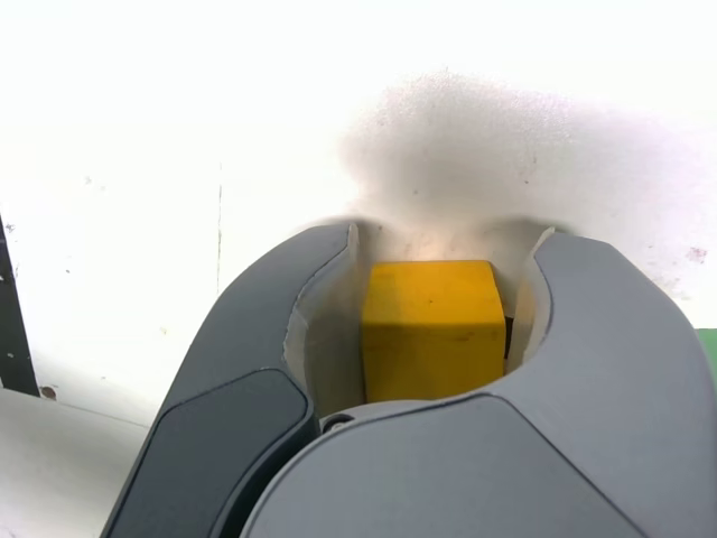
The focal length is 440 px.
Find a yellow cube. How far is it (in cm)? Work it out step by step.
Pixel: (434, 322)
Edges: (362, 333), (504, 325)
Size in the image = sqrt((504 - 362)^2 + (333 - 325)^2) = 142 px
Real size: about 3.9 cm
Depth = focal length * real size / size in the image = 440 * 3.9 / 142 = 12.1 cm
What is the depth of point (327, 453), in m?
0.06
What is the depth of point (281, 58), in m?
0.13
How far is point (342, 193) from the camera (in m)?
0.15
